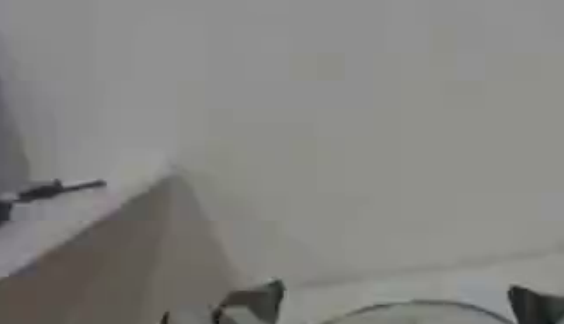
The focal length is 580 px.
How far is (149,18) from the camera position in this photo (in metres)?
0.77

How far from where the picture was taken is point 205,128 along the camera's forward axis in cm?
78.3

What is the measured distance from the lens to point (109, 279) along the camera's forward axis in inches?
34.35

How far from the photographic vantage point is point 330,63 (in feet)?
2.35

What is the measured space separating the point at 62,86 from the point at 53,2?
0.11m

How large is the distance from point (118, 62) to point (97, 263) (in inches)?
11.41

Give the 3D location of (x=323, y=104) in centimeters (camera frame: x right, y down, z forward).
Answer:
(5.5, -7.3, 73.2)

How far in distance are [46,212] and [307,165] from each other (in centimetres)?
30.3

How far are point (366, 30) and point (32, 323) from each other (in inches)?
25.75

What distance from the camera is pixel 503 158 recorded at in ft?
2.26

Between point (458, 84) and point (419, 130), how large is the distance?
0.242ft

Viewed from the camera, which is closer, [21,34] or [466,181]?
[466,181]

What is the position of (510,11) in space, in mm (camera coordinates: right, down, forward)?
(268, -177, 643)

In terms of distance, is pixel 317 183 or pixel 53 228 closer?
pixel 53 228

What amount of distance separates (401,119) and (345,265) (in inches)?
8.49

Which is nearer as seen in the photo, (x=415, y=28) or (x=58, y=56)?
(x=415, y=28)

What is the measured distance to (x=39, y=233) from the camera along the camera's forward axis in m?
0.56

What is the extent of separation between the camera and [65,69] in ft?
2.67

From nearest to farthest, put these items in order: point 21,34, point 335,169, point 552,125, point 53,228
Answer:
point 53,228 → point 552,125 → point 335,169 → point 21,34

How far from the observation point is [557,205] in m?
0.68

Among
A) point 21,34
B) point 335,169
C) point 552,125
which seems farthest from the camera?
point 21,34

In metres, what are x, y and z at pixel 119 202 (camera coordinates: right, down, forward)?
(-0.171, 0.043, 0.659)

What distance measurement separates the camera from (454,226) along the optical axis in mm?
728
